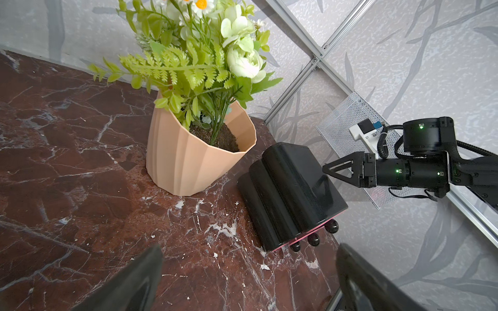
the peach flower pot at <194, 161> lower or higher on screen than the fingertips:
higher
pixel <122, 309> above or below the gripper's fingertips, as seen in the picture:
below
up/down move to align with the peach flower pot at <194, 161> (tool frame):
down: 5 cm
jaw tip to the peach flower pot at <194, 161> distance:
21 cm
